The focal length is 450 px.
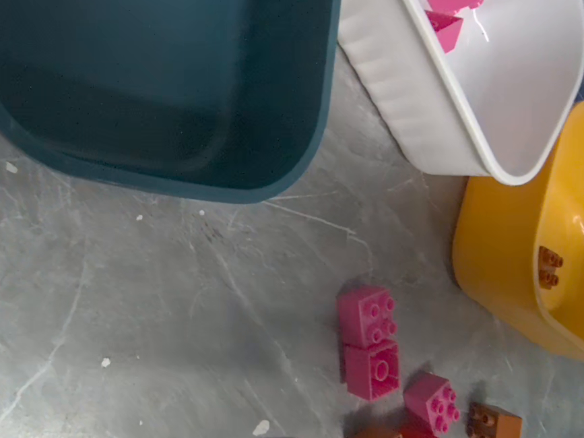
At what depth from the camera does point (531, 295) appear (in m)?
0.374

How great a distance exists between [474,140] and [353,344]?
0.464 ft

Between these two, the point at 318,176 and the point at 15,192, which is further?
the point at 318,176

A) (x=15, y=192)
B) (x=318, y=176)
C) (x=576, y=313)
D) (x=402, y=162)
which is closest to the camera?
(x=15, y=192)

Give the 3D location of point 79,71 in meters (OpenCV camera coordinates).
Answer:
(-0.101, -0.067, 0.201)

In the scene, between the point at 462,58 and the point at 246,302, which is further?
the point at 462,58

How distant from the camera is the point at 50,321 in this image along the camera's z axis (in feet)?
0.642

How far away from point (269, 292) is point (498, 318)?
0.900 ft

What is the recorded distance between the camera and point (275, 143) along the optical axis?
0.760ft

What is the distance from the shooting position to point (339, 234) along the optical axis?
0.333 metres

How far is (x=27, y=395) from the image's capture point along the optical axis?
0.188 meters

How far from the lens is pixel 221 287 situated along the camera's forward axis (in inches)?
10.47

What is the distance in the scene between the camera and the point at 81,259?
20.6cm

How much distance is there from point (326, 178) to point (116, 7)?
17.1 cm

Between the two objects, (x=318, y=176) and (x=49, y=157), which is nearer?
(x=49, y=157)

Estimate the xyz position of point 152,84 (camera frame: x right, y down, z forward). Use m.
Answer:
(-0.073, -0.066, 0.228)

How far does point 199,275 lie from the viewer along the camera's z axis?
25.5 centimetres

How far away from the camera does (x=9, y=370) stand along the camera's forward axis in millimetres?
182

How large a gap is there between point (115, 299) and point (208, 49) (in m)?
0.139

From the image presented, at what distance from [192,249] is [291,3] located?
0.131 meters

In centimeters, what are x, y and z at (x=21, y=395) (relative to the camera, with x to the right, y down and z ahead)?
(-12.6, 7.9, 18.6)

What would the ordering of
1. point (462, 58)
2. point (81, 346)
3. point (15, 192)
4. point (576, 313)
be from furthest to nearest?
point (576, 313) > point (462, 58) > point (81, 346) > point (15, 192)
